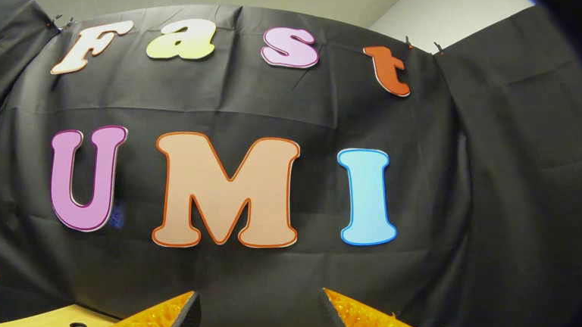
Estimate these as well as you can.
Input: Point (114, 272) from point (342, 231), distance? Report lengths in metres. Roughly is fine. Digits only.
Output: 0.64
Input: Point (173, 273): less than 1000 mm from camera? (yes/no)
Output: Yes.
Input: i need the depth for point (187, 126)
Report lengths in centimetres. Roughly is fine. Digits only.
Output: 62
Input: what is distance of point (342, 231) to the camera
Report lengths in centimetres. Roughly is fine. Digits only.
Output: 62
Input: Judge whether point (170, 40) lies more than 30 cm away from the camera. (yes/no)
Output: Yes.
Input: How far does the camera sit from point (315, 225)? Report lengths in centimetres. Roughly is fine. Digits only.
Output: 62
